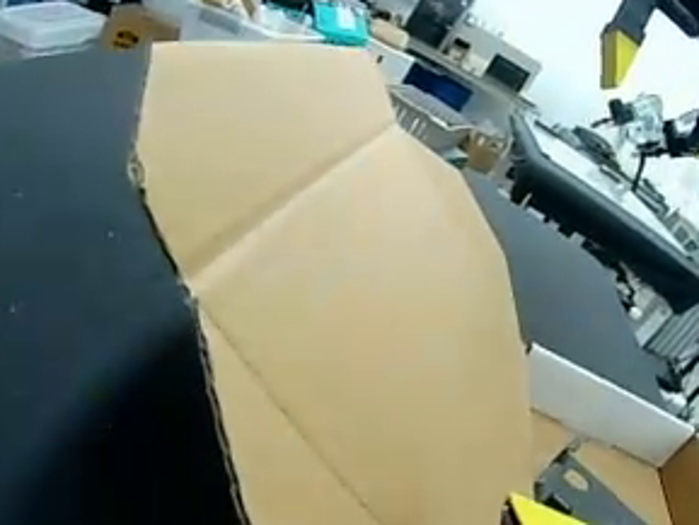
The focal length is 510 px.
less depth (the spot at pixel <630, 8> vs the spot at pixel <56, 100>): spot at pixel <630, 8>
less depth (the spot at pixel <516, 187> vs the spot at pixel <143, 30>): spot at pixel <516, 187>
less depth (the spot at pixel <637, 73> vs the spot at pixel <656, 284>): spot at pixel <656, 284>
camera depth of the spot at pixel <110, 187> (cm): 28
3D distance between the spot at pixel <143, 30> and the spot at pixel <516, 187> (cm): 144
